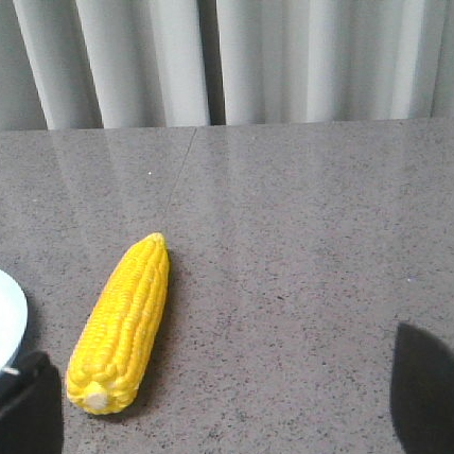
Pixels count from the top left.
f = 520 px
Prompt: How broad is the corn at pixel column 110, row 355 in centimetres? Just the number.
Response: 4.6

